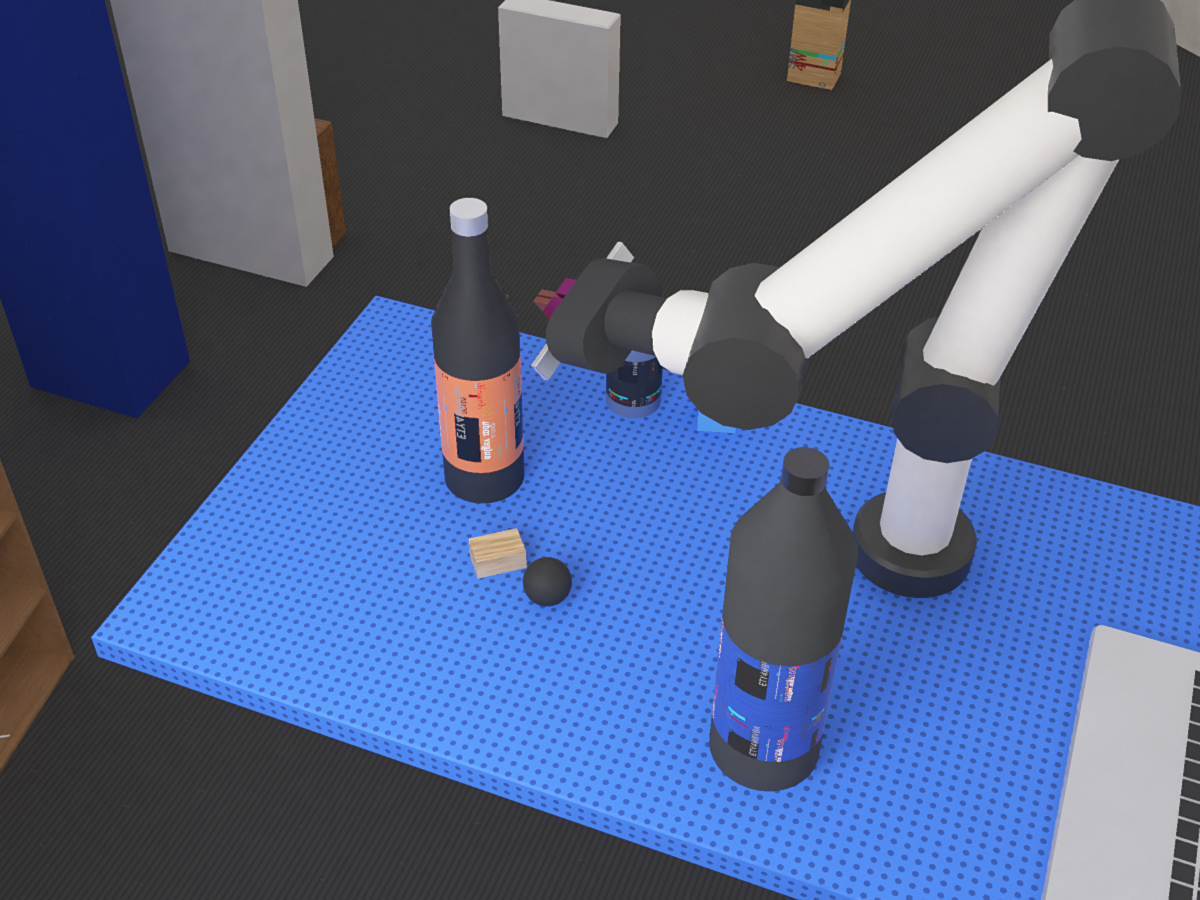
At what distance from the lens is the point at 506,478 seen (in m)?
1.341

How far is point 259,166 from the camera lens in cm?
290.7

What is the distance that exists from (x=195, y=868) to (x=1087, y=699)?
4.545 ft

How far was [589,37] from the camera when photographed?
3368mm

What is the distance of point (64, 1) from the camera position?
228.4 cm

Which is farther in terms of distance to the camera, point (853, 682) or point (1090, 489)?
point (1090, 489)

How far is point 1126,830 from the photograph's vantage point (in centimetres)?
109.1

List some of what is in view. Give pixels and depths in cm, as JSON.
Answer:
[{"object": "block", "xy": [497, 553], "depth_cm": 127.5}, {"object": "ball", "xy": [547, 581], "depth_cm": 123.2}]

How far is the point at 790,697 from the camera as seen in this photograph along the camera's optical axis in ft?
3.430

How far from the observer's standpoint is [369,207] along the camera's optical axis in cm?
330.8

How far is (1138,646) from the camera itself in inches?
48.06

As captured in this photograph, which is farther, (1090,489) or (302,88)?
(302,88)

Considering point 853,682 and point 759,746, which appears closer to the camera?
point 759,746

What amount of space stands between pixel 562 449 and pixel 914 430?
1.256ft

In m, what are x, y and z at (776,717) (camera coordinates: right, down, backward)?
(0.129, 0.196, -1.062)

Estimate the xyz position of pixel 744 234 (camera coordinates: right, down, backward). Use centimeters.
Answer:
(32.3, -48.2, -324.7)

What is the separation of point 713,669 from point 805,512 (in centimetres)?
29.9

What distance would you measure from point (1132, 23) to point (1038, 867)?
23.77 inches
